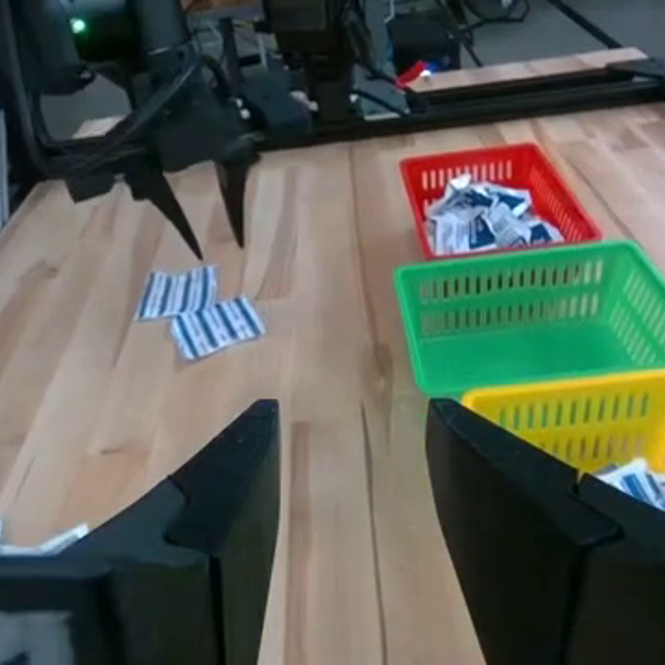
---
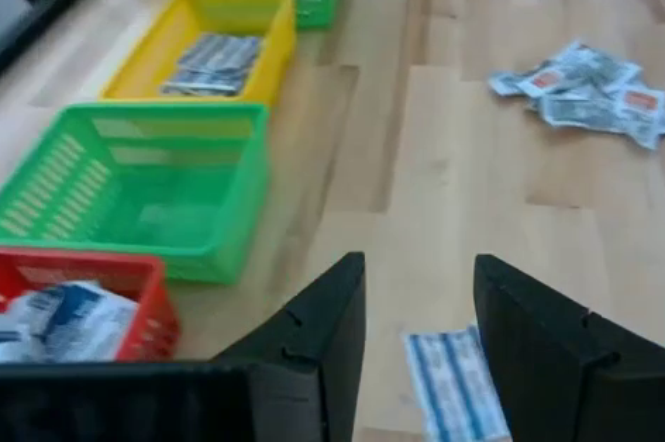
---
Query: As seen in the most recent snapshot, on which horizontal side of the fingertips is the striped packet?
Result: right
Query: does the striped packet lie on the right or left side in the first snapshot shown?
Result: left
